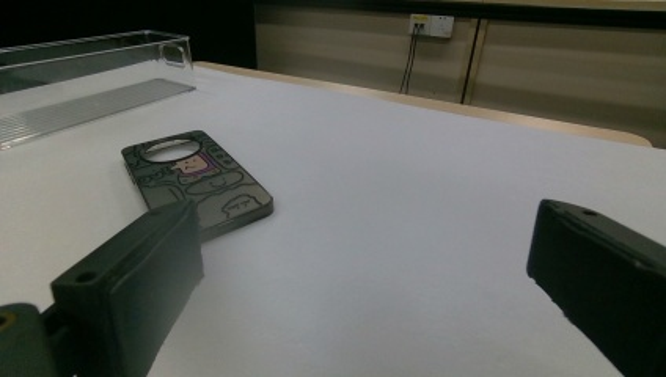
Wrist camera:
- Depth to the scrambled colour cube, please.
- not in the image
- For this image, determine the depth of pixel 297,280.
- approx. 7.8 inches
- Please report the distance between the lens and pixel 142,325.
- approx. 2.5 inches
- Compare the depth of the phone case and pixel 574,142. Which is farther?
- pixel 574,142
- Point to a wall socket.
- 431,25
